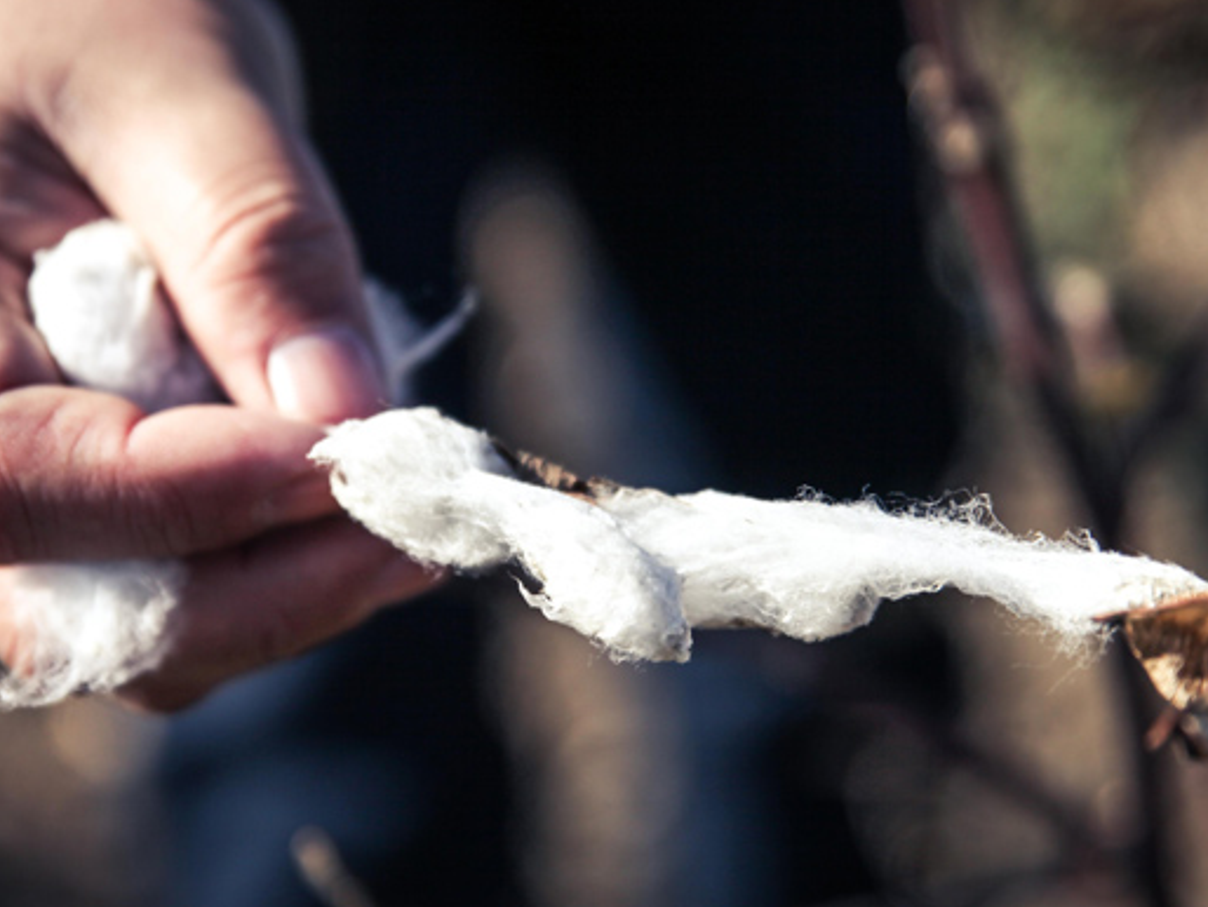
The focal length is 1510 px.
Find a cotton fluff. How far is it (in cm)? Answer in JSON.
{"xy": [706, 551], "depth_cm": 22.9}
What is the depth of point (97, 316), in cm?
28.7
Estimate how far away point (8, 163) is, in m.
0.307
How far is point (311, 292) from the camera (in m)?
0.291
